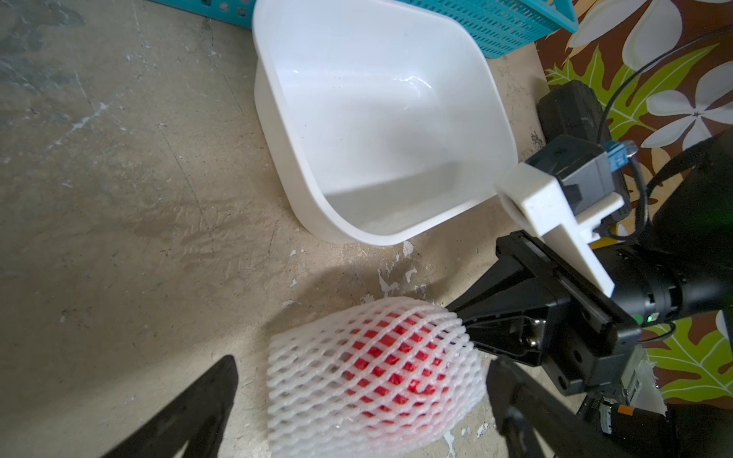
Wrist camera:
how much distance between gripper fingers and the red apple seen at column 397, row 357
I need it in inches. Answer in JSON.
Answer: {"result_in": 2.2}
